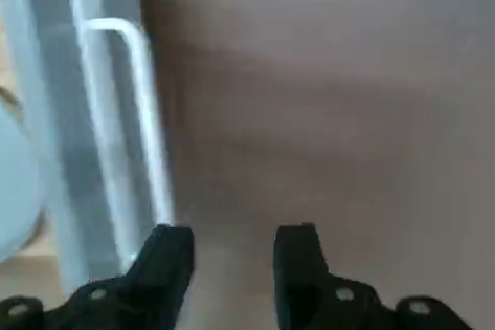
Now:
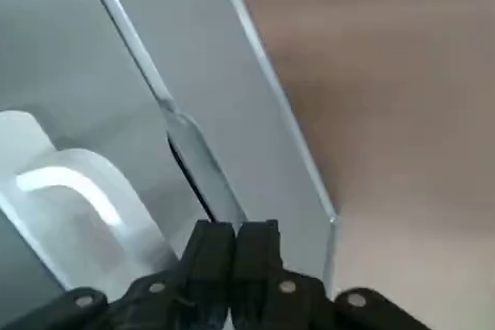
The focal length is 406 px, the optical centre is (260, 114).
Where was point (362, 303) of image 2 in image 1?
on the gripper
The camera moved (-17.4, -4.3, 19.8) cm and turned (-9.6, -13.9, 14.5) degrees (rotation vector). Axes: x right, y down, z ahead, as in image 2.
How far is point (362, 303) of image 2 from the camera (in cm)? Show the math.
Same point in image 1: it moves with the camera, so can't triangulate
Depth by eye ≈ 9.6 cm
